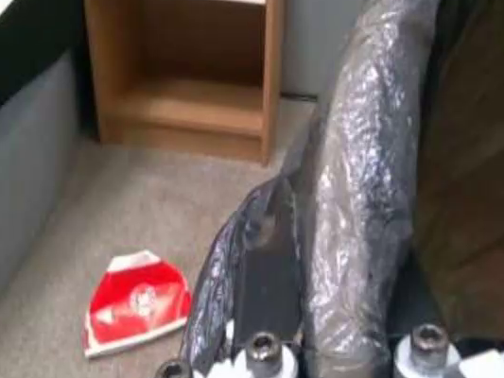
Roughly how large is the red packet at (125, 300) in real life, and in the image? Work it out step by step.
Physical size ≈ 14.6 cm
Edge pixels: (86, 313), (185, 282)
Size in the image = sqrt((185 - 86)^2 + (313 - 282)^2) = 104 px
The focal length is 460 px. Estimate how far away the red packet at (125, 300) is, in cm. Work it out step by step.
Depth = focal length * physical size / size in the image = 460 * 14.6 / 104 = 64.6 cm
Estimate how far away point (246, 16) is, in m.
1.205
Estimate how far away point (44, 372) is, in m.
0.623
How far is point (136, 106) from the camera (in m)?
1.073
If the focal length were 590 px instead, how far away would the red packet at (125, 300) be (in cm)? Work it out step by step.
Depth = focal length * physical size / size in the image = 590 * 14.6 / 104 = 82.8 cm
